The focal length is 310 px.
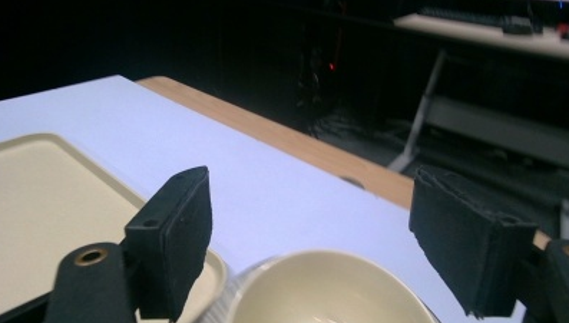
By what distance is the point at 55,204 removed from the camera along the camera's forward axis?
335 mm

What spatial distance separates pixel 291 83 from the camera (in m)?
1.72

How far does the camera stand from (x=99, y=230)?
309 millimetres

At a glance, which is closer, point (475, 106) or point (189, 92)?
point (189, 92)

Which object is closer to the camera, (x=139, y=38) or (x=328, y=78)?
(x=139, y=38)

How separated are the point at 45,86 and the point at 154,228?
1.08 m

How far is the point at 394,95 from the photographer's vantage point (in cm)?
169.6

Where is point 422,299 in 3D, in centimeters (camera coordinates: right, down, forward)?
(12.3, 12.3, 27.6)

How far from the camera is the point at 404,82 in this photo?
64.12 inches

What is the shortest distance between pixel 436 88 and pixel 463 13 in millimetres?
349

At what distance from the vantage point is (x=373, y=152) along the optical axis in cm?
179.5

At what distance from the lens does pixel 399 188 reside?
1.440 ft

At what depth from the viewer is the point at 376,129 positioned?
1.88 m

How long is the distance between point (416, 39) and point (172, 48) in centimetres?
91.0

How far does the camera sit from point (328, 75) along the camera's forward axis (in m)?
2.08

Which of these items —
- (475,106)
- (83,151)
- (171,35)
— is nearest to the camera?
(83,151)

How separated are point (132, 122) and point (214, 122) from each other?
0.428ft

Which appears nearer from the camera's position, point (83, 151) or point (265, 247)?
point (265, 247)

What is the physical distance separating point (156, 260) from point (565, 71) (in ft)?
3.50

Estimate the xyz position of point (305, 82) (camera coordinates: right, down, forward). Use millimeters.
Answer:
(126, -461, 1831)

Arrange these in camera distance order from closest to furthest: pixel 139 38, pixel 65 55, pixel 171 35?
pixel 65 55, pixel 139 38, pixel 171 35

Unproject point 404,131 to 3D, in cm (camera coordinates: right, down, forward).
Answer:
(77.4, -19.3, 200.4)

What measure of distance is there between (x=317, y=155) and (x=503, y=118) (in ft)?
4.19
